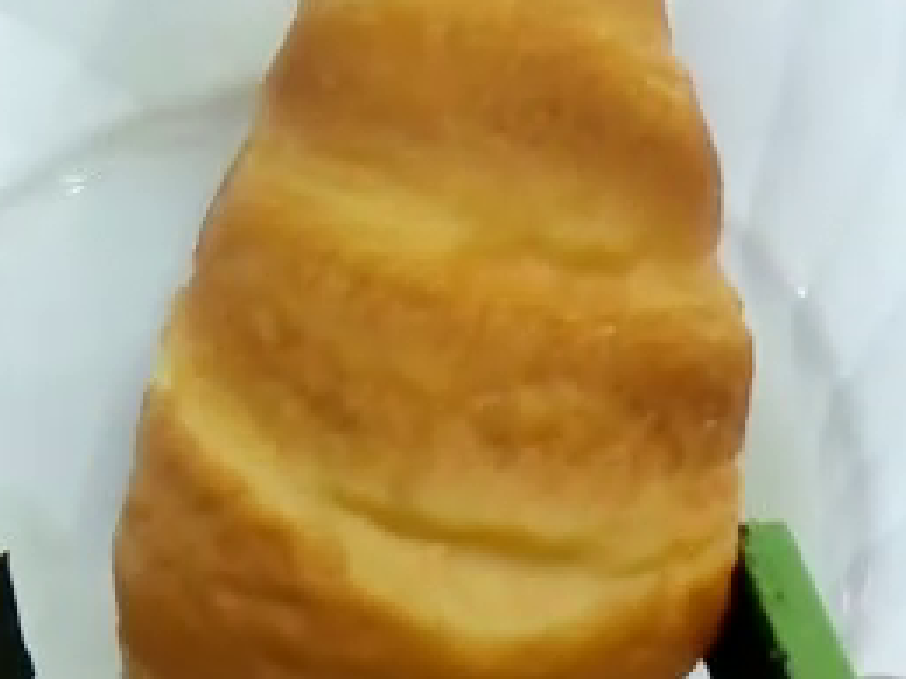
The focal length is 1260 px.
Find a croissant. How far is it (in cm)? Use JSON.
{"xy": [432, 512], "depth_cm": 10.8}
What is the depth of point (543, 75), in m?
0.111
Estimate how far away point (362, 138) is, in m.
0.113
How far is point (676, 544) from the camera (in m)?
0.114
